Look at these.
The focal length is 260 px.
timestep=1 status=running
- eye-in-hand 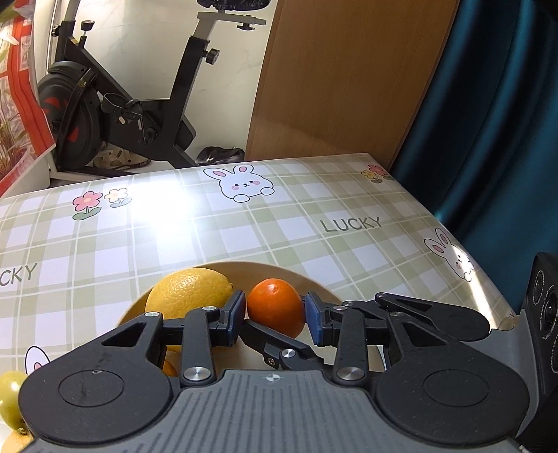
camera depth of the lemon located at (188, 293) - 0.144 meters
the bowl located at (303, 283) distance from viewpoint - 0.205 meters
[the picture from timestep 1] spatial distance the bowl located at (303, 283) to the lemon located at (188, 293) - 0.095 meters
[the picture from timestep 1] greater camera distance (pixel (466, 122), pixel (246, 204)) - pixel (466, 122)
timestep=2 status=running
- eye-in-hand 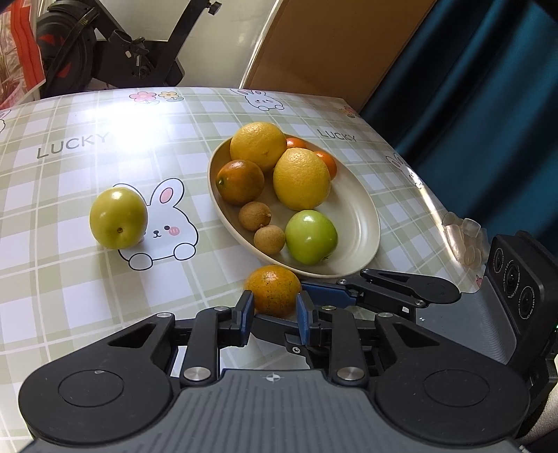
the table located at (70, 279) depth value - 0.147 meters
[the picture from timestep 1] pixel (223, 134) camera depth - 1.103 meters
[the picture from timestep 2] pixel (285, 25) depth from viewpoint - 0.441 meters
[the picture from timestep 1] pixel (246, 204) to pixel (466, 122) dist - 0.424 meters
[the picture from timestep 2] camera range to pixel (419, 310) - 0.150 meters
